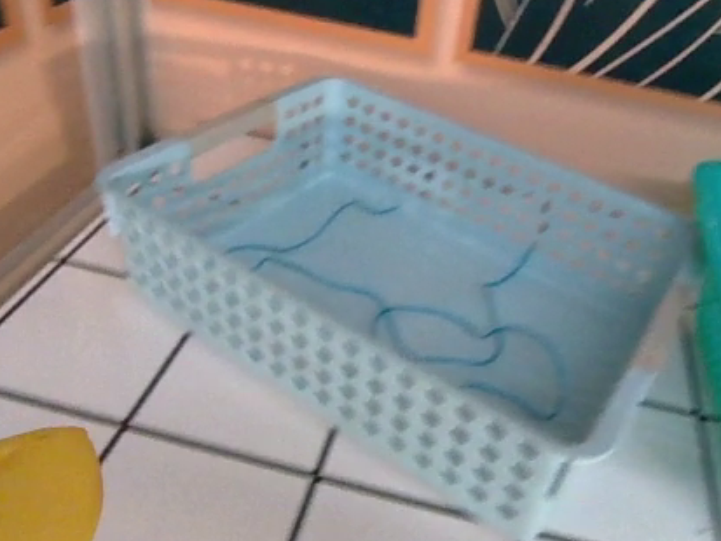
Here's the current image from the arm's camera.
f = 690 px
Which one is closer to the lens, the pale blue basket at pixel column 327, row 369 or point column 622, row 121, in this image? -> The pale blue basket at pixel column 327, row 369.
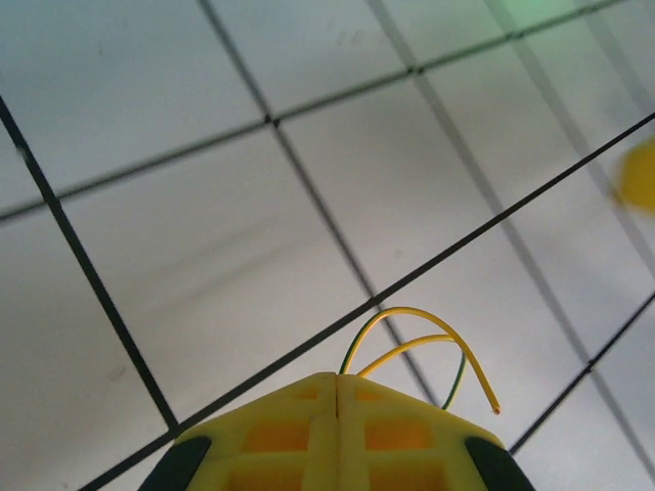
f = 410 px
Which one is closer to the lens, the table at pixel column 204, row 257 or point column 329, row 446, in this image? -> Point column 329, row 446.
